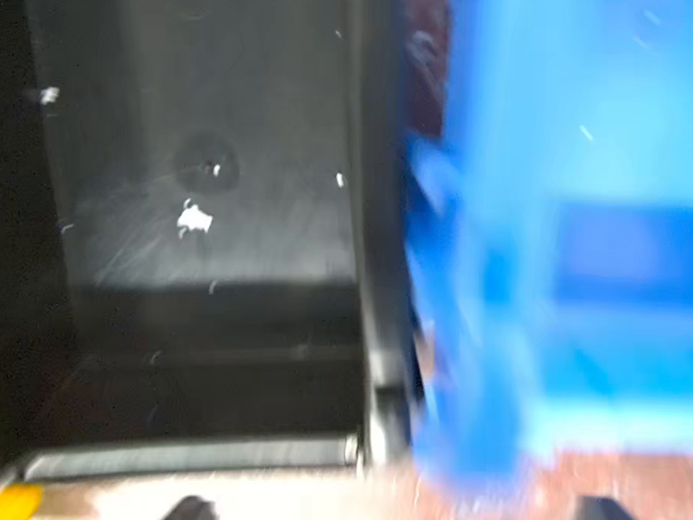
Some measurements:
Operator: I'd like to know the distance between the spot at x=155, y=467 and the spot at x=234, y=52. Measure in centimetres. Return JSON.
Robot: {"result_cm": 11.8}
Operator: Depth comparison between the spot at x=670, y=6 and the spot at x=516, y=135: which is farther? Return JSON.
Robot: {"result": "spot at x=670, y=6"}
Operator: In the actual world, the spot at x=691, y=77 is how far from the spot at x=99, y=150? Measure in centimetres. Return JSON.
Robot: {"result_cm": 19.6}
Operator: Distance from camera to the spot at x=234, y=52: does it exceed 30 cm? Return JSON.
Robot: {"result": false}
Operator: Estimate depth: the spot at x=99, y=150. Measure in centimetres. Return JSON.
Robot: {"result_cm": 17.6}
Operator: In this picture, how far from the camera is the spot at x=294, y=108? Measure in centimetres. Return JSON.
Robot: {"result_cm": 16.8}
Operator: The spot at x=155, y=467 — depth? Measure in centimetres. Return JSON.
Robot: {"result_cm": 15.9}
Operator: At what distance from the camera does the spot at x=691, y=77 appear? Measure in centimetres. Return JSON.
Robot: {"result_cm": 15.9}
